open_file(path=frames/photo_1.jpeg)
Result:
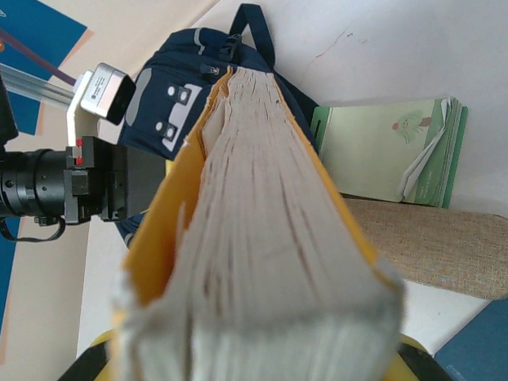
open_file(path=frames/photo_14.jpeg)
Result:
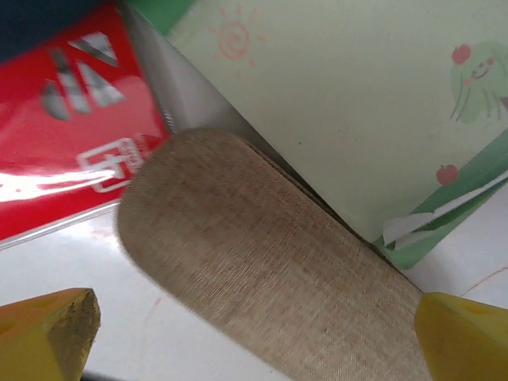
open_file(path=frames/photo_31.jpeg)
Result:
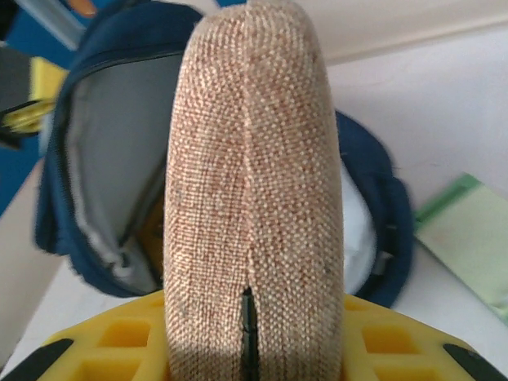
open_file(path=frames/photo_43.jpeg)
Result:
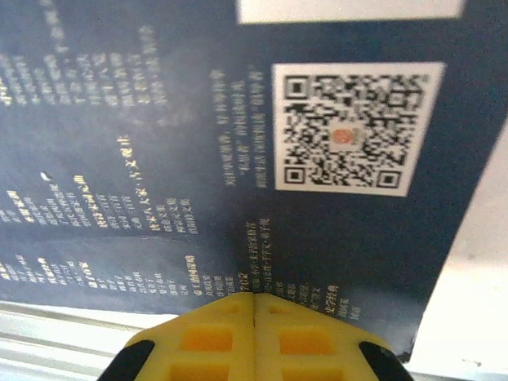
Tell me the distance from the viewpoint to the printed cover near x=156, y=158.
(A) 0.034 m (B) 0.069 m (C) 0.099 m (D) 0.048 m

(B)

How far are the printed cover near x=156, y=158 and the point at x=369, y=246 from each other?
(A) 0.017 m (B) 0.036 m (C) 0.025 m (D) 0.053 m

(D)

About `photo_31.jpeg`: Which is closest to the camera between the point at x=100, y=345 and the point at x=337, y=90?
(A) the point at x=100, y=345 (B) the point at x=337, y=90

(A)

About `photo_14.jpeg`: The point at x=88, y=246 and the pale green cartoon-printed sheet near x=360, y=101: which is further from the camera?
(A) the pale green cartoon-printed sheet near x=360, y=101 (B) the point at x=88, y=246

(B)

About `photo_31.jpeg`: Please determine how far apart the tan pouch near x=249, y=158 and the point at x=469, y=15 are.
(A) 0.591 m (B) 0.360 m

(A)

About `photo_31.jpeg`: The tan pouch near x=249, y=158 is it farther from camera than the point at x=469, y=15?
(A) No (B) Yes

(A)

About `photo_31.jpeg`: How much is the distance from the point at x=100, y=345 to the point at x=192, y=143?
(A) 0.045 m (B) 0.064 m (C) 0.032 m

(A)

